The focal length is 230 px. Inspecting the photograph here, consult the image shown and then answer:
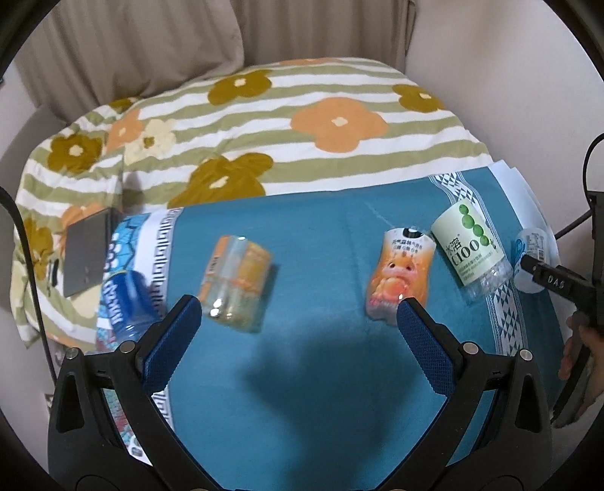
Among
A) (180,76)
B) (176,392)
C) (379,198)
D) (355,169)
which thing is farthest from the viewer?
(180,76)

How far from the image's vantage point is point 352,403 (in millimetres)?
178

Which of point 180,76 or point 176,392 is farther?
point 180,76

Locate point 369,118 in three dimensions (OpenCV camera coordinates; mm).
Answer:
(218, -358, 652)

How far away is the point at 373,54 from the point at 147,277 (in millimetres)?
1443

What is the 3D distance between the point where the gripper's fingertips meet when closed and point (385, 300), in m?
0.09

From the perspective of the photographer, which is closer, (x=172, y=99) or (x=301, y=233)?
(x=301, y=233)

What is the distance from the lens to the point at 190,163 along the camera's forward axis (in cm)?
61.6

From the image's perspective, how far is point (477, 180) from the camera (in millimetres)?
305

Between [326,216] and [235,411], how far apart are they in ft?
0.81

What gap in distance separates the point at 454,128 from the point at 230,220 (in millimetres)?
724

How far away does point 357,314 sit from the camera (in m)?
0.22

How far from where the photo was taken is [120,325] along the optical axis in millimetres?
165

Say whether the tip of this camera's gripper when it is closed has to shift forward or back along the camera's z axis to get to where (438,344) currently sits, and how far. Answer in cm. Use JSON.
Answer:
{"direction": "back", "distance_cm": 6.2}

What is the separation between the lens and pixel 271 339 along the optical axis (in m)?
0.21

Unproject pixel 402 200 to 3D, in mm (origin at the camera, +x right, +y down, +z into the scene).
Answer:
(138, -42, 290)

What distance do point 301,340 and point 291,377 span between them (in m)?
0.04

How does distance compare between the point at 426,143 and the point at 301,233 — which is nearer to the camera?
the point at 301,233

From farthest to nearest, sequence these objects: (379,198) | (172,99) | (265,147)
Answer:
(172,99) → (265,147) → (379,198)

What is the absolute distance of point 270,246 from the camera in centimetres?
26.5

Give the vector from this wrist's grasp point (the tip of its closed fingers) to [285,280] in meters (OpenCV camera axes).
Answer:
(-0.015, 0.018, 0.115)

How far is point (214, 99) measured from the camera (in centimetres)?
74.9

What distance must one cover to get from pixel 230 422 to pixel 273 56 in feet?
4.48

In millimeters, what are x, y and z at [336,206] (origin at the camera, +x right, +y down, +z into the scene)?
(46, -31, 288)

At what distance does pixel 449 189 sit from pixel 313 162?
0.35m

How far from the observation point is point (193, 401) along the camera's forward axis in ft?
0.59

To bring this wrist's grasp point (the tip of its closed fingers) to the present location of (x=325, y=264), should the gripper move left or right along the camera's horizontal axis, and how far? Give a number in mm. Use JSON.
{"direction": "right", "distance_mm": 28}
